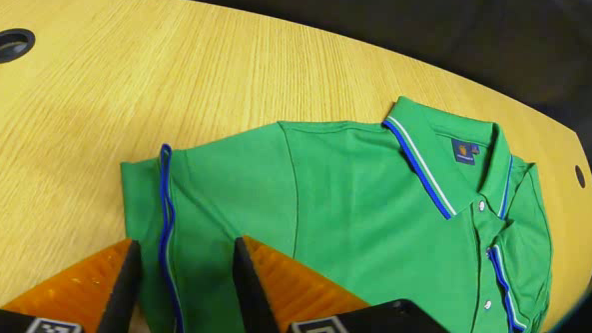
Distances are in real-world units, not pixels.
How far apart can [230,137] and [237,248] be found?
0.08 m

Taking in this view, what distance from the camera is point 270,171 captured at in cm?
18.0

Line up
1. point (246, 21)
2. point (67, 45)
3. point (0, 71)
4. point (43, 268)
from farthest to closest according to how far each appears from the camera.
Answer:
point (246, 21)
point (67, 45)
point (0, 71)
point (43, 268)

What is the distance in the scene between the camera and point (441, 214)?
214mm

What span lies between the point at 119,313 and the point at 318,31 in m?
0.32

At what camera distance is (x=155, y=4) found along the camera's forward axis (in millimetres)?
250

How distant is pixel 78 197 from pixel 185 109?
91 mm

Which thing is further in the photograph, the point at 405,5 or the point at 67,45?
the point at 405,5

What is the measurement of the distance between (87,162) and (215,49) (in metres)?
0.15

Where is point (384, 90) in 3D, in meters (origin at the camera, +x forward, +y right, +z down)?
(0.278, 0.084, -0.073)

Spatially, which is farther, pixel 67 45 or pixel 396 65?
pixel 396 65

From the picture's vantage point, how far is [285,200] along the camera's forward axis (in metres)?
0.17

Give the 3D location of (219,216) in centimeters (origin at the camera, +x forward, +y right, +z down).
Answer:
(15.8, -3.8, 2.9)

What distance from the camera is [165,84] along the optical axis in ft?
0.64

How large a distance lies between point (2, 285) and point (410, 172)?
0.845ft

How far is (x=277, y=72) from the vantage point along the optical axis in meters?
0.24

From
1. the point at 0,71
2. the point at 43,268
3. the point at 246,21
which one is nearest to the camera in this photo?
the point at 43,268

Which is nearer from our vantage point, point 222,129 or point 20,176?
point 20,176

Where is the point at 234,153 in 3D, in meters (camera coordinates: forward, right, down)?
(0.177, -0.035, -0.008)

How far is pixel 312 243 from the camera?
0.17 m

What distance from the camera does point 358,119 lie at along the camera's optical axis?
0.24 metres

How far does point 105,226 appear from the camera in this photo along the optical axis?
0.430 ft

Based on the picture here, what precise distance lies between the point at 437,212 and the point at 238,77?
184mm
